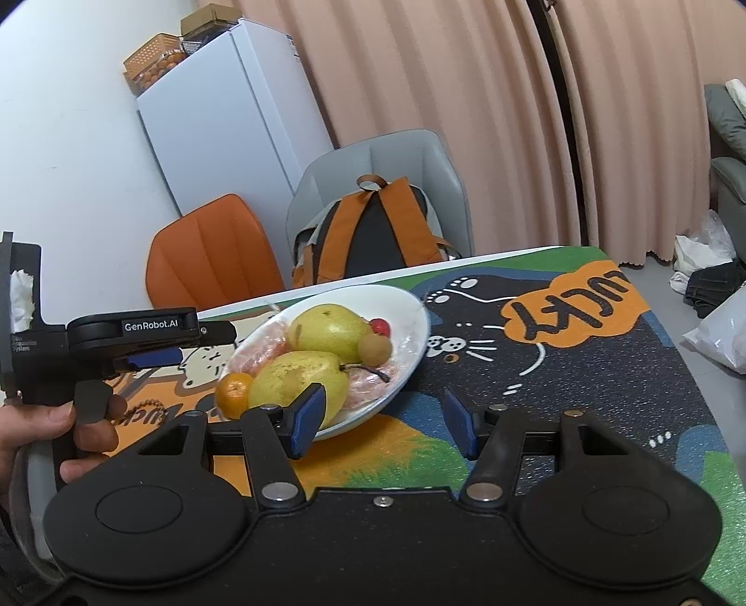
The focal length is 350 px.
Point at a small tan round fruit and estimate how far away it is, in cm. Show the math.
Location: (374, 348)
Edges: (357, 346), (391, 353)
Size in the image = sqrt((391 - 357)**2 + (353 - 346)**2) = 35 px
Real size ~ 2.7 cm
Distance = focal length * real size / size in the image = 350 * 2.7 / 35 = 27.0 cm
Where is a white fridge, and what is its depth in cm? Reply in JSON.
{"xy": [234, 120], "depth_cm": 93.5}
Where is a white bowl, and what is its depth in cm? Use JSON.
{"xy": [397, 306], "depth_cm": 33.2}
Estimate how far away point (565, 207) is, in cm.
133.4
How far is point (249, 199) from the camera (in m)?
1.08
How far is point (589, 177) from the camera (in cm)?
121.4
